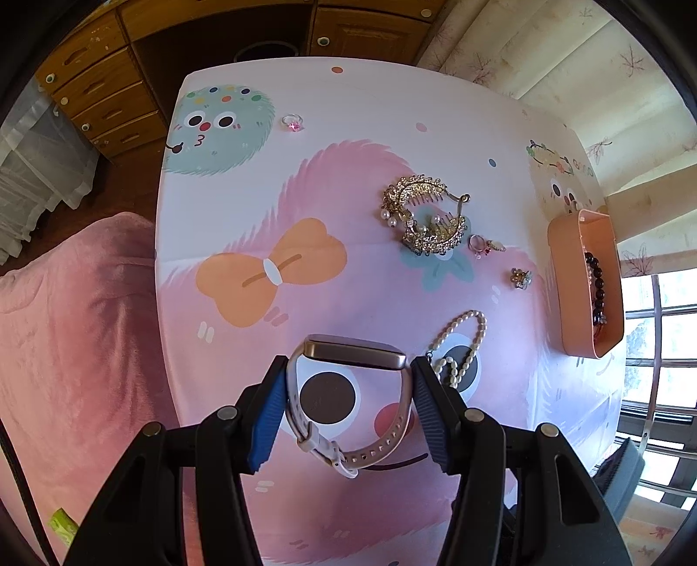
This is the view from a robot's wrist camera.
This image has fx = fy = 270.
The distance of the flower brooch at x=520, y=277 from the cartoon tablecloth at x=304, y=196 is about 21.3cm.
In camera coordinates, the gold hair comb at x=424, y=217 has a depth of 21.5cm.
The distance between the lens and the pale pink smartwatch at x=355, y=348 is 10.6cm.
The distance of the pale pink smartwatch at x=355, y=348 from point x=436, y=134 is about 23.9cm.
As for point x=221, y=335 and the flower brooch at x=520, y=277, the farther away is the flower brooch at x=520, y=277.
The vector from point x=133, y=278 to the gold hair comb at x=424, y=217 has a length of 41.9cm.
